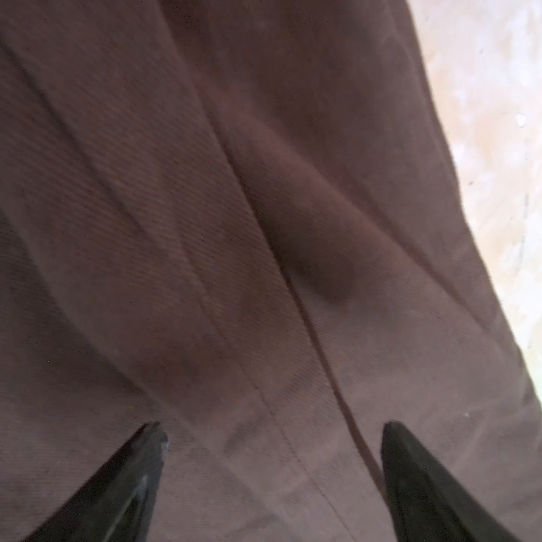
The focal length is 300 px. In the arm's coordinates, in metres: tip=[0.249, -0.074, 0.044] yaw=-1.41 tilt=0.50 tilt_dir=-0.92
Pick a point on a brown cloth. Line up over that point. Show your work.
Brown cloth: pixel (252, 138)
Going straight down, the gripper lands at: (242, 392)
Offset right in the image: about 0.006 m
Offset up in the image: about 0.086 m
Image right, in the arm's axes = (cos(yaw), sin(yaw)) = (cos(-1.41), sin(-1.41)) = (0.160, -0.987)
Image up, in the arm's axes = (-sin(yaw), cos(yaw)) = (0.987, 0.160)
Move = offset right * image right + offset up * image up = 0.006 * (0.160, -0.987) + 0.086 * (0.987, 0.160) = (0.086, 0.008) m
New position = tip + move = (0.249, -0.074) + (0.086, 0.008) = (0.335, -0.066) m
Length of the move = sqrt(0.086^2 + 0.008^2) = 0.086 m
Lined up before moving (within 0.02 m)? 0.086 >= 0.02, so no
